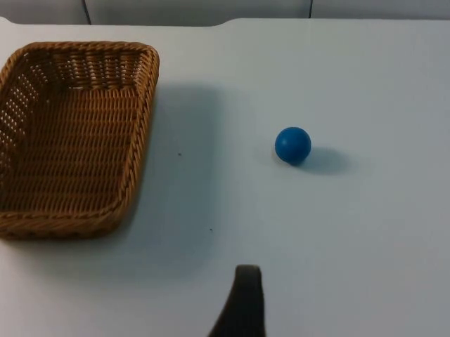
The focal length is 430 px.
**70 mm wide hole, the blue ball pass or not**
yes

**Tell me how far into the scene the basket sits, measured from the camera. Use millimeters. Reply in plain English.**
The distance between the lens and the basket is 597 mm.

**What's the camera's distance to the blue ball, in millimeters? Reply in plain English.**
In this image, the depth of the blue ball is roughly 495 mm.

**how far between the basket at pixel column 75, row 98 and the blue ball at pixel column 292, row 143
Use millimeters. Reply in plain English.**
The distance separating the basket at pixel column 75, row 98 and the blue ball at pixel column 292, row 143 is roughly 310 mm.

